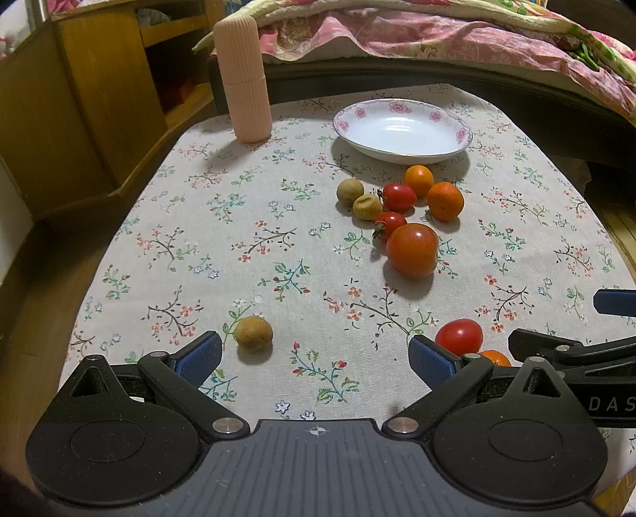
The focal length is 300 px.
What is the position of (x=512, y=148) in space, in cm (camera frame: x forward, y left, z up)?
(34.1, -28.8, 17.6)

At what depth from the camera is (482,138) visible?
14.26 inches

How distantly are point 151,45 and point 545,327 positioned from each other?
111.0 cm

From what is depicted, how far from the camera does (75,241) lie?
0.690m

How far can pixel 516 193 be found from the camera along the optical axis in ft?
0.922

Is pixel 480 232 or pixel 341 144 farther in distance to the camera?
pixel 341 144

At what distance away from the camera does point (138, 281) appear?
0.243 metres

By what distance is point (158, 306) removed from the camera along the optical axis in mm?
226

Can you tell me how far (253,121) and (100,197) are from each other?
0.528m

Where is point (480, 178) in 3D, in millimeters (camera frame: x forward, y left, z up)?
(301, -194, 106)

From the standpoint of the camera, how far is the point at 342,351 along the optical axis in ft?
0.640

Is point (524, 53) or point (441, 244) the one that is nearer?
point (441, 244)

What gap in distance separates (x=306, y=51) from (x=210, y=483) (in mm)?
508

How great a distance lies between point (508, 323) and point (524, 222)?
129 millimetres

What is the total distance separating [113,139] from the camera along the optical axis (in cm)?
56.3

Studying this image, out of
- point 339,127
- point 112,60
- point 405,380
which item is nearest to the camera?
point 405,380

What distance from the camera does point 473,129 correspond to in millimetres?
380

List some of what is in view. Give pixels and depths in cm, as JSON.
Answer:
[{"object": "plate", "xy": [461, 135], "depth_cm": 32.5}]
